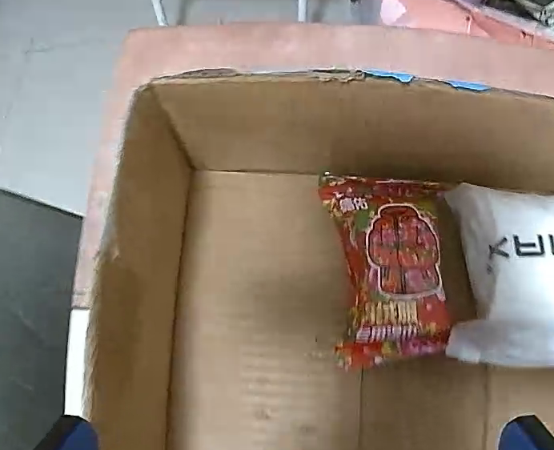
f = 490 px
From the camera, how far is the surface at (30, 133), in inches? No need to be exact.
48
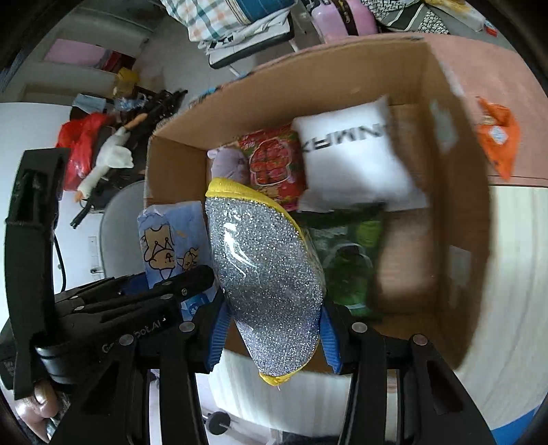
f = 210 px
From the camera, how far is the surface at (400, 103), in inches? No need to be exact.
7
